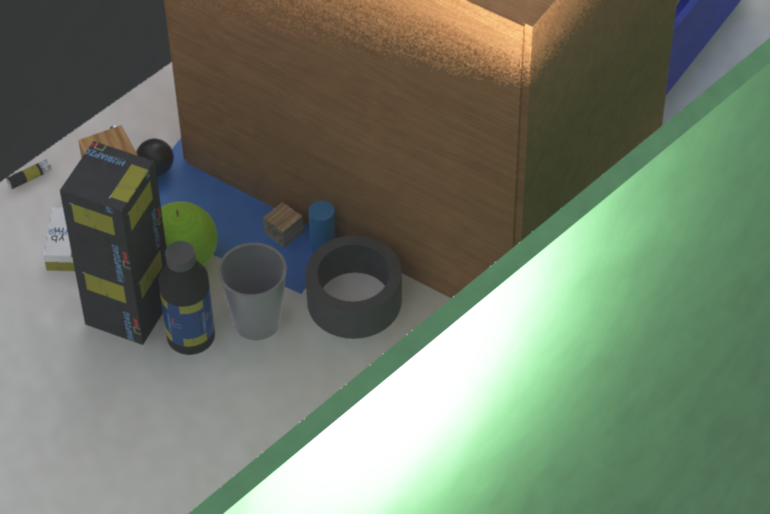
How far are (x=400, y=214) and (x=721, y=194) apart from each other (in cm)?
36.9

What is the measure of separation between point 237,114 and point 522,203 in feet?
1.174

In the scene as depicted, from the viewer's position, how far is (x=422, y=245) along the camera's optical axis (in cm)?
242.8

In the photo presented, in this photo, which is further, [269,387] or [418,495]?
[269,387]

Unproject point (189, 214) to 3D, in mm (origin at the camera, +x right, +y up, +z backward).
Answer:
(-207, 45, -2452)

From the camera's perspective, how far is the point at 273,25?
2311 mm

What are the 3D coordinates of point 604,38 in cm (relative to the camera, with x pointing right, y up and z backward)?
(21.6, 21.4, -227.3)

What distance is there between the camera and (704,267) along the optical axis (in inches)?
89.78

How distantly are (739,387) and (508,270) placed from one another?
2.253ft

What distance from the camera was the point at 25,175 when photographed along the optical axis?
8.422 feet

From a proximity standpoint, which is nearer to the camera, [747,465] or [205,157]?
[205,157]

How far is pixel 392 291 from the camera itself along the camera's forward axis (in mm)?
2414

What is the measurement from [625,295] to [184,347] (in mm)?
503

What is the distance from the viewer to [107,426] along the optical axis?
2371mm

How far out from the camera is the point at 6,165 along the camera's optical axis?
313.1cm

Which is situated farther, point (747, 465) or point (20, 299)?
point (747, 465)

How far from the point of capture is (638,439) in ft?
7.952

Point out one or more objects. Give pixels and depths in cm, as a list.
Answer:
- block (283, 224): 249.5 cm
